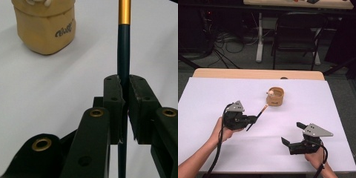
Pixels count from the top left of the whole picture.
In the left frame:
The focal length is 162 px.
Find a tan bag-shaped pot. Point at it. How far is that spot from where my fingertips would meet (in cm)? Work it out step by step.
Where the fingertips would meet: pixel (126, 99), depth: about 11.4 cm
Tan bag-shaped pot: pixel (46, 28), depth: about 20.3 cm
Forward = object depth - fingertip depth = 20.3 - 11.4 = 8.9 cm
Right of the fingertips: about -9.4 cm
Down from the fingertips: about -8.4 cm
Distance = sqrt(forward^2 + right^2 + down^2) = sqrt(8.9^2 + (-9.4)^2 + (-8.4)^2) = 15.4 cm
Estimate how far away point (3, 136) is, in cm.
16.3
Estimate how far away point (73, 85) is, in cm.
21.4
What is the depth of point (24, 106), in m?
0.186
